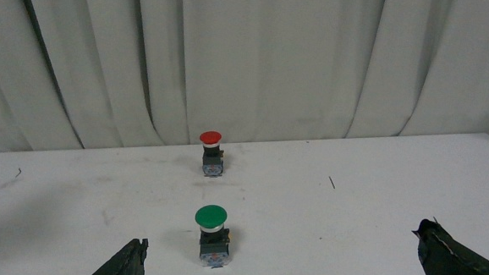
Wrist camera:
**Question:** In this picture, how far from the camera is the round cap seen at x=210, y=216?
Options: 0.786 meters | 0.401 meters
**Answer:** 0.401 meters

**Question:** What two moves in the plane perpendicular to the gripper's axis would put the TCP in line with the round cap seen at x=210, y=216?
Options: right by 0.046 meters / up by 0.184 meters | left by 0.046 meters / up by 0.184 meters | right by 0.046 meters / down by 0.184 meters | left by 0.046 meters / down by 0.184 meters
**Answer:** left by 0.046 meters / down by 0.184 meters

